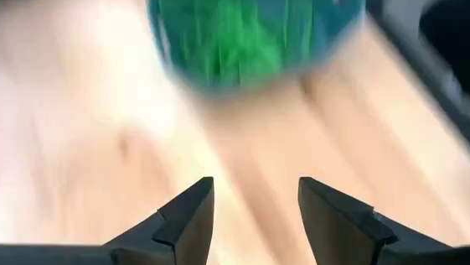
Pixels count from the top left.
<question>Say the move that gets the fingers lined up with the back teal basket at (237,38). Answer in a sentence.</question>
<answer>Lining the jaws up with the back teal basket requires a translation of 0.007m to the left and 0.063m up.</answer>
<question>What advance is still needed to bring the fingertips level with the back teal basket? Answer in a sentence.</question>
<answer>The back teal basket lies ahead of the gripper tips, along the gripper axis, by 0.158m.</answer>
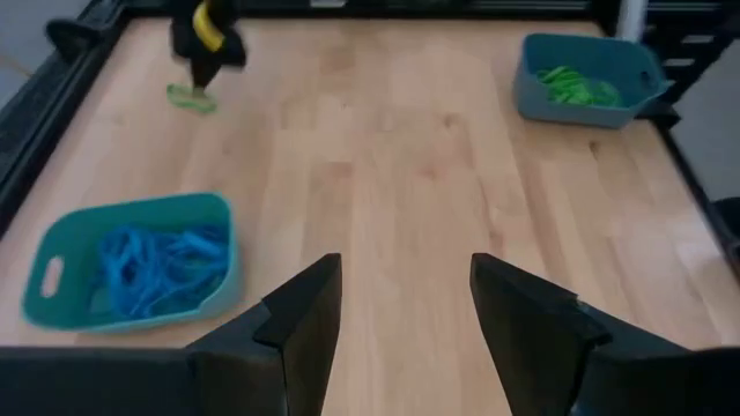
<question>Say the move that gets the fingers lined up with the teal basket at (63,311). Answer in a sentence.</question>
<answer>Lining the jaws up with the teal basket at (63,311) requires a translation of 0.260m to the left and 0.122m down.</answer>
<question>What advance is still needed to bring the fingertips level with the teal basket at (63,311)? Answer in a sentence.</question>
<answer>The teal basket at (63,311) lies ahead of the gripper tips, along the gripper axis, by 0.155m.</answer>
